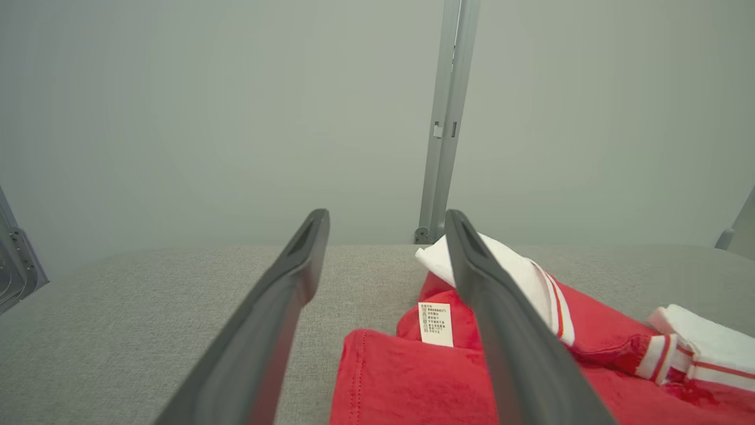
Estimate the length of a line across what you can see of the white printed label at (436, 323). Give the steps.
True span ≈ 2.4 cm
Endpoints: (420, 325), (451, 323)
Span in pixels = √((451 - 420)² + (325 - 323)²) = 31 px
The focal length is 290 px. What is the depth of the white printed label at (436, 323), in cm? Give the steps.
Distance from the camera = focal length × true span / span in pixels = 290 × 2.4 / 31 = 22.5 cm
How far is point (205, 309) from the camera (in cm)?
27.7
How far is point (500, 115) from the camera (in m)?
0.655
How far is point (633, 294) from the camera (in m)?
0.331
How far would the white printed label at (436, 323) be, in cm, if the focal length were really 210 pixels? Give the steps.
Distance from the camera = focal length × true span / span in pixels = 210 × 2.4 / 31 = 16.3 cm
